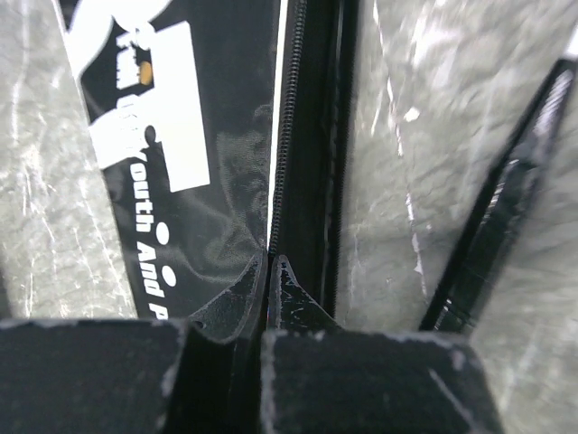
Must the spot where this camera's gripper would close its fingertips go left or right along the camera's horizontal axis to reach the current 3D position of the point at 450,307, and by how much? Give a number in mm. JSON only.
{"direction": "right", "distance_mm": 88}

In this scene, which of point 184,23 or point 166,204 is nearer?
point 184,23

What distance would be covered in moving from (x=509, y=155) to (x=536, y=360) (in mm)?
115

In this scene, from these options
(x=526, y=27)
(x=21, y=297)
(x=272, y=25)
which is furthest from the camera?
(x=21, y=297)

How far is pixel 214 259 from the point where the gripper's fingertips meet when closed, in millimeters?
95

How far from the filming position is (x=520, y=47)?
16.9 centimetres

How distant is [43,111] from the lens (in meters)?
0.259

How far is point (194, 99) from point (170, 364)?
21.3 cm

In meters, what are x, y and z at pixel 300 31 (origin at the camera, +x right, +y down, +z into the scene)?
(0.006, -0.092, 0.171)

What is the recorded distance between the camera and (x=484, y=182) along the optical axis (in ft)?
0.558

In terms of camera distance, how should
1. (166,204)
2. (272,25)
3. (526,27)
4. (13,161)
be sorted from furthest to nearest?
(13,161) > (166,204) > (272,25) > (526,27)

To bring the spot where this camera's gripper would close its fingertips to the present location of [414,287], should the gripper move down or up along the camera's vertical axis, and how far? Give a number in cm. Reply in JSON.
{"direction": "down", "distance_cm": 2.1}

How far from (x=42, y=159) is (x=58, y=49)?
0.081 meters

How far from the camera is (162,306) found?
10.13 inches

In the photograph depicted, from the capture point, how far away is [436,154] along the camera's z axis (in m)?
0.188

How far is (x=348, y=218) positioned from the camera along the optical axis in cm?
20.7

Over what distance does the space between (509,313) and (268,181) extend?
0.499 feet

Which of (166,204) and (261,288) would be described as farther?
(166,204)

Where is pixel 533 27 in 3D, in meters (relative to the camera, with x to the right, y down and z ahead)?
(0.117, -0.091, 0.166)

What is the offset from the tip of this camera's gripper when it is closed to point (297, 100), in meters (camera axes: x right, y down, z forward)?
(0.011, -0.076, 0.024)

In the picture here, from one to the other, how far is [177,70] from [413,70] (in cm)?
14.1

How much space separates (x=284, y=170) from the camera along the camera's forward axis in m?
0.165

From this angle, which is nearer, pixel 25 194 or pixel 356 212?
pixel 356 212

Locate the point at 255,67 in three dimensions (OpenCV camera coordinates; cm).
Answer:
(-1.9, -8.8, 20.4)

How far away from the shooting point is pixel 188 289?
24.7cm

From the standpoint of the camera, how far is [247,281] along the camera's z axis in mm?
108
